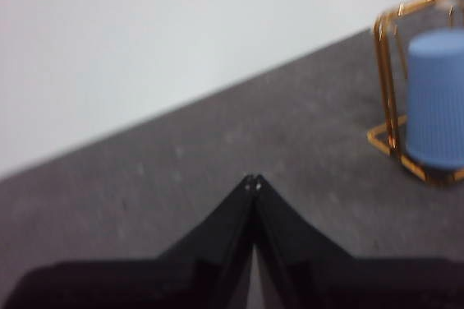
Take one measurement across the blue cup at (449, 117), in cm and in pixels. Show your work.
Real span ≈ 12.7 cm
Edges: (433, 30), (458, 167)
Apparent span = √((458 - 433)² + (167 - 30)²) = 139 px
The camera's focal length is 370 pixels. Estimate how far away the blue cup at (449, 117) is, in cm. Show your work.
Depth = focal length · real span / apparent span = 370 · 12.7 / 139 = 33.8 cm
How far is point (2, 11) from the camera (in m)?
0.61
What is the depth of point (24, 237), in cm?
50.6
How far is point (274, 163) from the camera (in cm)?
49.4
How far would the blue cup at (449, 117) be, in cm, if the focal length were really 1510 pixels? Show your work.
Depth = focal length · real span / apparent span = 1510 · 12.7 / 139 = 138.0 cm
